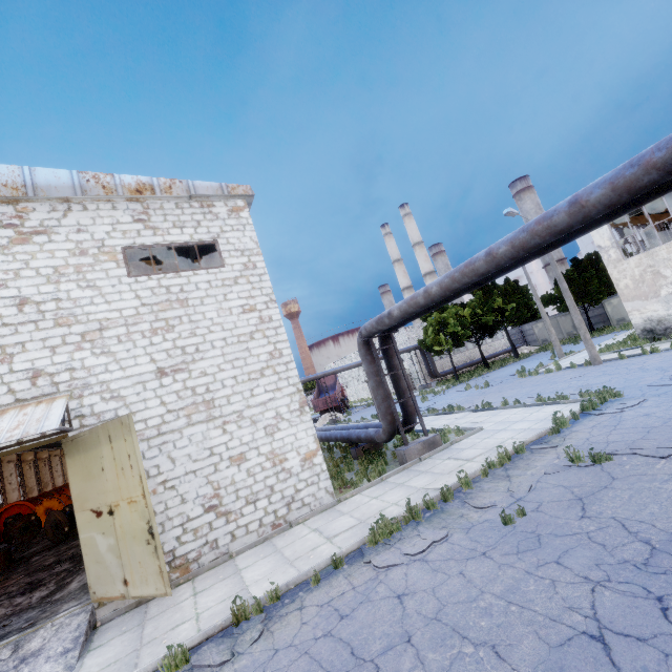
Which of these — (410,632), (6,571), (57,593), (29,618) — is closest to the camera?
(410,632)

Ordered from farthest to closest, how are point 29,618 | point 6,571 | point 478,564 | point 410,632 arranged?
1. point 6,571
2. point 29,618
3. point 478,564
4. point 410,632

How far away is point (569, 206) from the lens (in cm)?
600

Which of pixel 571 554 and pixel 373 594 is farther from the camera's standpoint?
pixel 373 594

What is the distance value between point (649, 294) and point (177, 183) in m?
26.0

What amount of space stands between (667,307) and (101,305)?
92.2 feet

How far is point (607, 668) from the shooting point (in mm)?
3289

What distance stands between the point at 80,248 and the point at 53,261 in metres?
0.78

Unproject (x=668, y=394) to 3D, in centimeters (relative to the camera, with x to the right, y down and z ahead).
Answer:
(1050, 184, 1062)

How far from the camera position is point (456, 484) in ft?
28.5

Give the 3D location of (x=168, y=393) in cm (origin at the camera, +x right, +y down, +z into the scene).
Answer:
(-484, 166, 972)

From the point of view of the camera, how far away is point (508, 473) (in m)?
8.59

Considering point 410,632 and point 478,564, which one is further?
point 478,564

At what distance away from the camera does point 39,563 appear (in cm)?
1327

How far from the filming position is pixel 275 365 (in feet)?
36.9

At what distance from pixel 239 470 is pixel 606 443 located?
9.84 meters

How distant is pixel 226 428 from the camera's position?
10.1 meters

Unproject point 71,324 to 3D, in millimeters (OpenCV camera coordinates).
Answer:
(-7227, -302, 9195)

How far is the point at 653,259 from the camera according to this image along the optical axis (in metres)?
19.8

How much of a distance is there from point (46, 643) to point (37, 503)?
81.8 feet

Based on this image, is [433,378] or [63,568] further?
[433,378]

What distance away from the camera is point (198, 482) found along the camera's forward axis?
9.43m

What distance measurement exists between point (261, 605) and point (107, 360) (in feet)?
23.9
